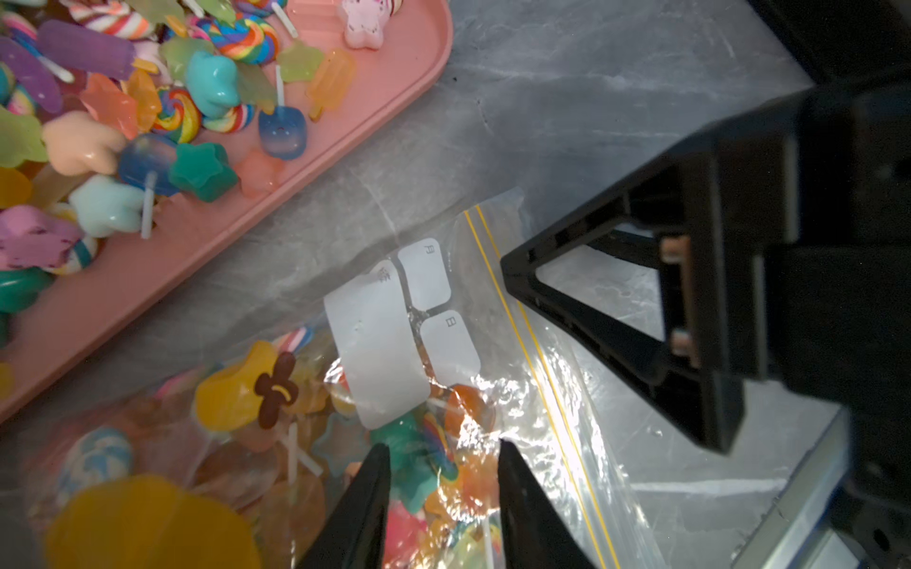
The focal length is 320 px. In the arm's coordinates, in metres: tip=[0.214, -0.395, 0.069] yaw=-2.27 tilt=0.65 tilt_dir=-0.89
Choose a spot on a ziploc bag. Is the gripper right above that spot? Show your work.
Ziploc bag: at (204, 472)
Spot straight below the gripper: (436, 435)
Gap right in the picture ~ -0.073 m
Gap up in the picture ~ -0.004 m
Picture right, in the arm's axes = (cos(yaw), sin(yaw)) = (cos(-2.27), sin(-2.27)) = (-0.644, -0.765)
Picture up, in the arm's axes = (-sin(yaw), cos(yaw)) = (0.765, -0.644)
Move = gap right * picture right + gap up * picture up = -0.073 * (-0.644, -0.765) + (-0.004) * (0.765, -0.644) = (0.044, 0.058) m
New position = tip + move = (0.214, -0.395) + (0.044, 0.058) = (0.258, -0.337) m
Distance to move = sqrt(0.044**2 + 0.058**2) = 0.073 m
Lined up (within 0.02 m)? 0.073 >= 0.02, so no
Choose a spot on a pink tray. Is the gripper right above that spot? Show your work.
Pink tray: at (93, 301)
Spot straight below the gripper: (436, 435)
Gap right in the picture ~ -0.138 m
Gap up in the picture ~ 0.047 m
Picture right, in the arm's axes = (cos(yaw), sin(yaw)) = (cos(-2.27), sin(-2.27)) = (-0.644, -0.765)
Picture up, in the arm's axes = (-sin(yaw), cos(yaw)) = (0.765, -0.644)
Move = gap right * picture right + gap up * picture up = -0.138 * (-0.644, -0.765) + 0.047 * (0.765, -0.644) = (0.125, 0.075) m
New position = tip + move = (0.214, -0.395) + (0.125, 0.075) = (0.339, -0.320) m
Distance to move = sqrt(0.125**2 + 0.075**2) = 0.146 m
Lined up (within 0.02 m)? 0.146 >= 0.02, so no
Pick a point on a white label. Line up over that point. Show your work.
White label: at (365, 307)
Spot straight below the gripper: (436, 435)
Gap right in the picture ~ -0.028 m
Gap up in the picture ~ 0.044 m
Picture right, in the arm's axes = (cos(yaw), sin(yaw)) = (cos(-2.27), sin(-2.27)) = (-0.644, -0.765)
Picture up, in the arm's axes = (-sin(yaw), cos(yaw)) = (0.765, -0.644)
Move = gap right * picture right + gap up * picture up = -0.028 * (-0.644, -0.765) + 0.044 * (0.765, -0.644) = (0.052, -0.007) m
New position = tip + move = (0.214, -0.395) + (0.052, -0.007) = (0.266, -0.402) m
Distance to move = sqrt(0.052**2 + (-0.007)**2) = 0.052 m
Already lined up (within 0.02 m)? 0.052 >= 0.02, so no
